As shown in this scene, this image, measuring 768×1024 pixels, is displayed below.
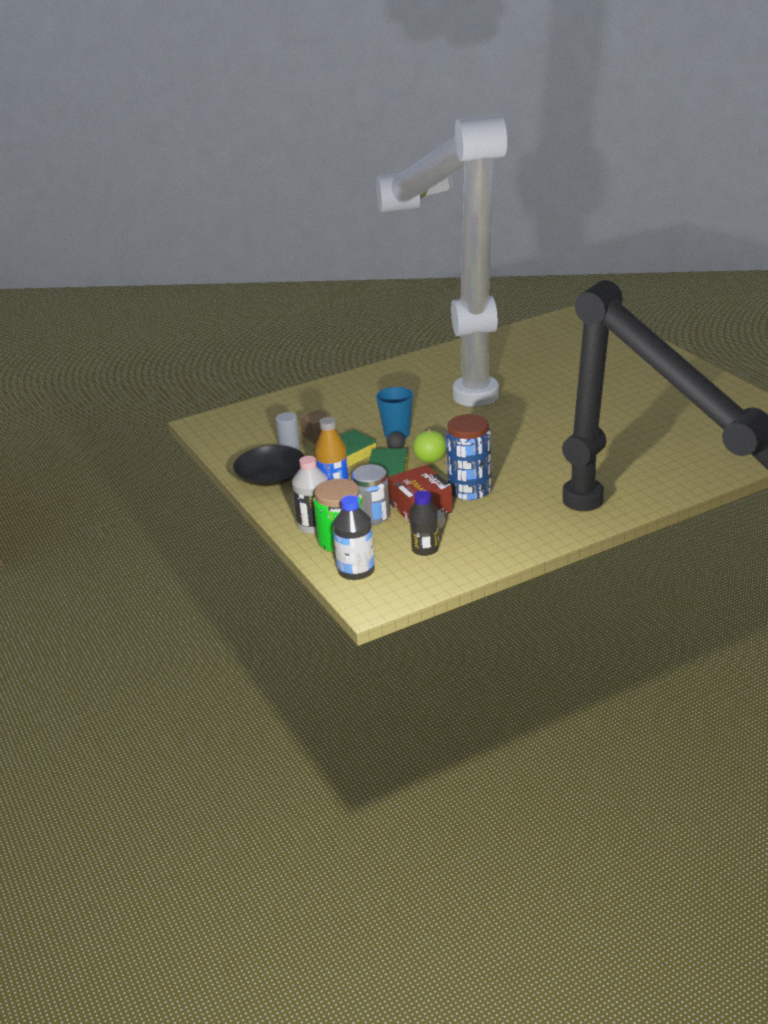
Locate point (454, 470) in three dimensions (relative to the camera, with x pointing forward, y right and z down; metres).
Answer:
(2.388, 0.137, -0.081)

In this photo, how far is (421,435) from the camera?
2.529 m

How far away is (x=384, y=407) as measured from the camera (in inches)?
102.30

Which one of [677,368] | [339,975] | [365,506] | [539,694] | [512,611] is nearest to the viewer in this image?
[677,368]

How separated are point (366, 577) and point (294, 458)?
449 mm

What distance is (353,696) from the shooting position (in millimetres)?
3262

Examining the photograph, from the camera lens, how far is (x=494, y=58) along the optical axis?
522.6cm

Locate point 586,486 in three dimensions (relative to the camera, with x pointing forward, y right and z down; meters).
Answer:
(2.341, 0.387, -0.049)

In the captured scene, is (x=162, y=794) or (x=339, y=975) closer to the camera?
(x=339, y=975)

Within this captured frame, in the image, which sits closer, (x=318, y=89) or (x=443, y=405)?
(x=443, y=405)

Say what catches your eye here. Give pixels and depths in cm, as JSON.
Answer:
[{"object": "ball", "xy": [395, 441], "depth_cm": 257.8}, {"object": "bowl", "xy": [268, 465], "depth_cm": 257.7}]

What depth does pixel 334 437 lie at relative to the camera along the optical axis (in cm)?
233.1

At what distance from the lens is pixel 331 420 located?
2326mm

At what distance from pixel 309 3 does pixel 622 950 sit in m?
4.118

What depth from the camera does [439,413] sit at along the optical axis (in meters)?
2.738

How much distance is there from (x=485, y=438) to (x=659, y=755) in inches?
43.11

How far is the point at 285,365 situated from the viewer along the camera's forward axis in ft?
16.580

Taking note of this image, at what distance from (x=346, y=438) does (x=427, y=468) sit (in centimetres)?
26.2
